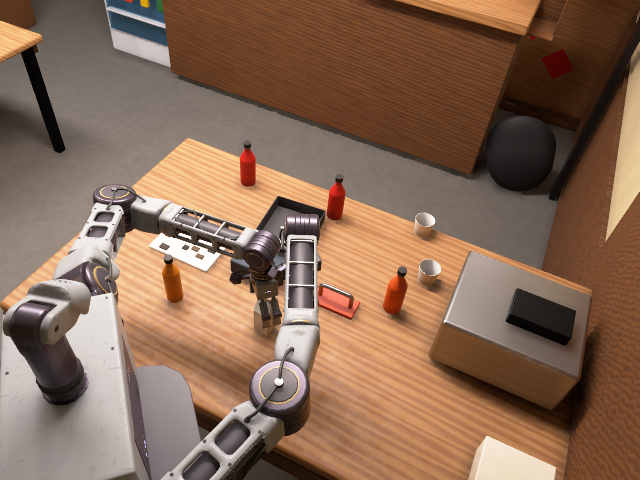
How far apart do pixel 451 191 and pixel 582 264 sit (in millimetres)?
1393

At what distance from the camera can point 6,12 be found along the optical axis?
4.114 meters

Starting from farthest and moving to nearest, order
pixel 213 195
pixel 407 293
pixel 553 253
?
pixel 553 253, pixel 213 195, pixel 407 293

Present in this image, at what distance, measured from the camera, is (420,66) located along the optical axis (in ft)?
10.157

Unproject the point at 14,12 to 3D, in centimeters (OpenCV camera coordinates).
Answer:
(-234.3, -174.5, 417.5)

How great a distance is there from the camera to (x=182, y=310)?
1.596m

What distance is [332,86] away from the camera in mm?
3439

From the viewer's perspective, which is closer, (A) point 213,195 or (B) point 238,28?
(A) point 213,195

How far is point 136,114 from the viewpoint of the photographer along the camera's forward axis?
367.1cm

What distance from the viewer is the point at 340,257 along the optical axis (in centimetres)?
178.8

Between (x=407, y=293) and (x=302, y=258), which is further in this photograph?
(x=407, y=293)

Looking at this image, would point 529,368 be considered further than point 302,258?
Yes

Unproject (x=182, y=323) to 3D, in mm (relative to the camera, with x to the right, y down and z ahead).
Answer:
(-395, 240, 1565)

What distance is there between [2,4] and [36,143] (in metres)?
1.475

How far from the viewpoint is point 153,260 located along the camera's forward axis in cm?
171.7

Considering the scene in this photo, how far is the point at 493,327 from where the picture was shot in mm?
1421

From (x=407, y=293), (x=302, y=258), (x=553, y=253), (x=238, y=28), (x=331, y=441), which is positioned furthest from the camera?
(x=238, y=28)

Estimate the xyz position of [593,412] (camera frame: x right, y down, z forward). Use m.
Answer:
(0.663, 0.418, 1.320)

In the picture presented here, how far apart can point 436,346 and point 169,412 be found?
2.430 feet

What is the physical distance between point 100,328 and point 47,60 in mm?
3821

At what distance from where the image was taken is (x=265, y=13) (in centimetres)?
331.1

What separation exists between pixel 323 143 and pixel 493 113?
1.096 meters

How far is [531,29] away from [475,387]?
2.188 meters
